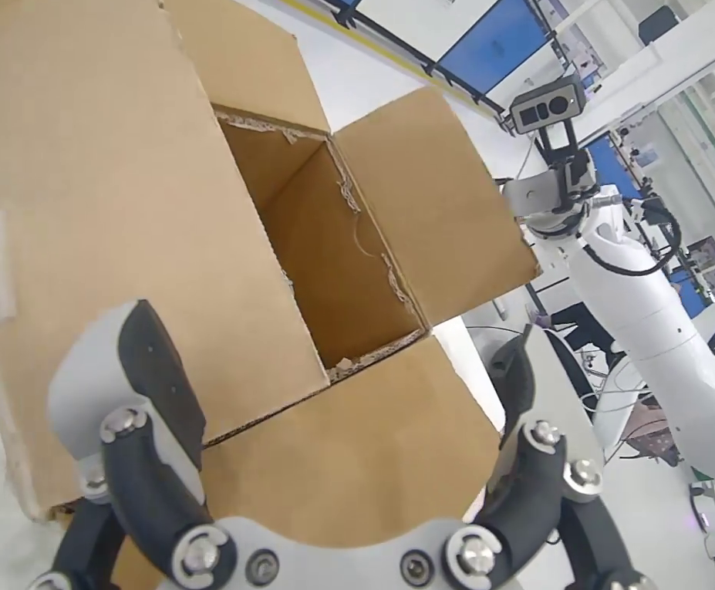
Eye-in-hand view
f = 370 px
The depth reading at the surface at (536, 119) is 38.2 centimetres.
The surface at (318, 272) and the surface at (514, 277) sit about 20.7 centimetres from each other.
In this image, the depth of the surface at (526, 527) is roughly 6.5 centimetres.
